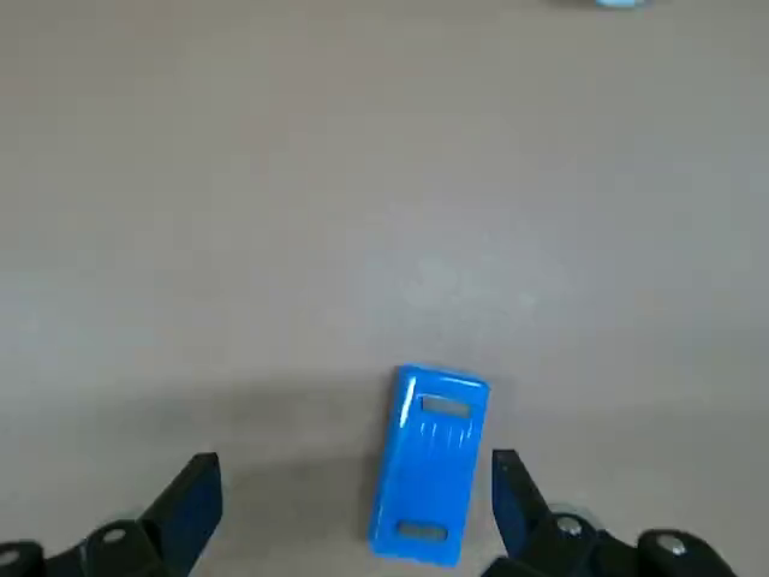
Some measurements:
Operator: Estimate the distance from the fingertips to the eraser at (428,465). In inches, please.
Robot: Approximately 5.0 inches.
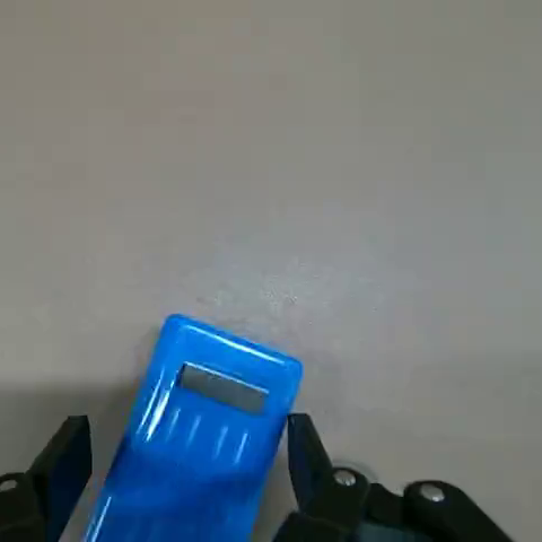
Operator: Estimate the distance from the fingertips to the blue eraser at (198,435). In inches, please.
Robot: Approximately 0.5 inches.
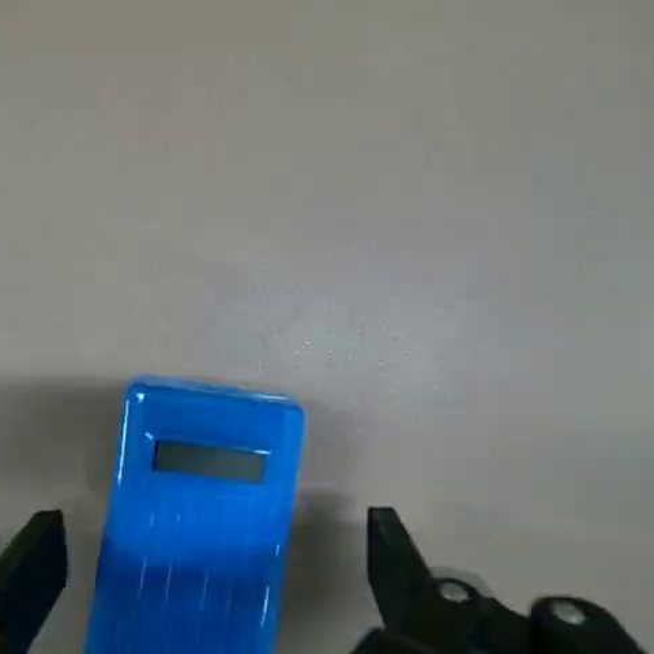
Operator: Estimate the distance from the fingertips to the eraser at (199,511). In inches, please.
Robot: Approximately 0.5 inches.
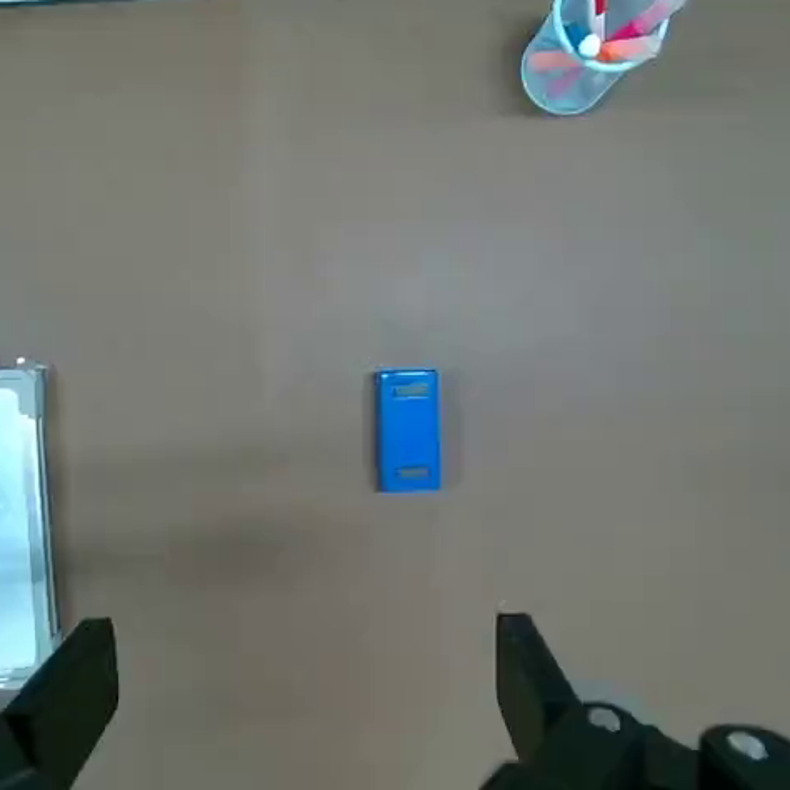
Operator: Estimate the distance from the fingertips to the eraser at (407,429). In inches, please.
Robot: Approximately 16.5 inches.
